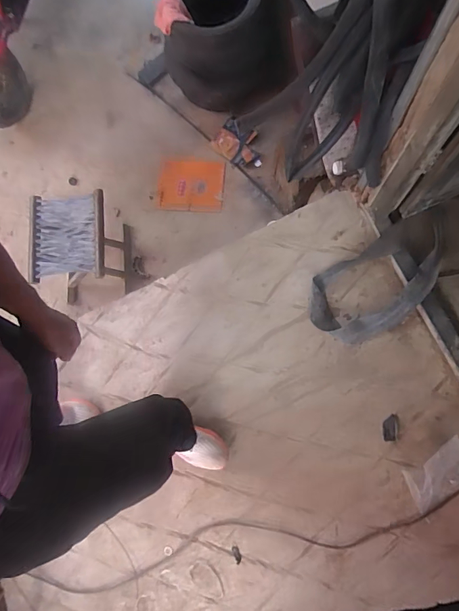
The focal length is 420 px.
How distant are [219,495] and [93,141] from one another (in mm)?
1545

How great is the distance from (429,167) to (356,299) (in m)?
0.386

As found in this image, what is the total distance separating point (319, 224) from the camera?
1.220 meters

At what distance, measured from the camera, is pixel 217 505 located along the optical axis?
48.61 inches

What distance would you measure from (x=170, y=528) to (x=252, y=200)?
117.0 cm

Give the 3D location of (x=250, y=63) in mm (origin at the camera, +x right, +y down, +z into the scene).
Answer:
(78, -885, 1532)

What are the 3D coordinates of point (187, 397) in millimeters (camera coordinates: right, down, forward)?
(-129, 283, 1294)

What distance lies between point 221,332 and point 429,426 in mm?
627

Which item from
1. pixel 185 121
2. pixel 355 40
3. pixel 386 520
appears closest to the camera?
pixel 355 40

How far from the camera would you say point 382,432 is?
44.20 inches

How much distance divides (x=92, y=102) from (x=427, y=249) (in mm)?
1617

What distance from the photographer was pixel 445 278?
1140 millimetres

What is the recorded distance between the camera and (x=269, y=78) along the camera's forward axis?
1545mm

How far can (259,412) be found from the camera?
1.232 meters

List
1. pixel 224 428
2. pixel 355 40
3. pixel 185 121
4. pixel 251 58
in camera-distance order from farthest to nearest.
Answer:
pixel 185 121 → pixel 251 58 → pixel 224 428 → pixel 355 40

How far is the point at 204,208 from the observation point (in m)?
1.673

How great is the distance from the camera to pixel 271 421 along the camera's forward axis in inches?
48.01

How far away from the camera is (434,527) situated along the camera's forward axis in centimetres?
105.7

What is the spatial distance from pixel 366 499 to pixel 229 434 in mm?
408

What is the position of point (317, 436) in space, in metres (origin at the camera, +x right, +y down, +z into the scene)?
(0.246, 0.369, 1.174)

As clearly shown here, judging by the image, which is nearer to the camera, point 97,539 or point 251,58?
point 97,539

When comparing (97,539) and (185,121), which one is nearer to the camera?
(97,539)

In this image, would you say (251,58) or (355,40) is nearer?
(355,40)
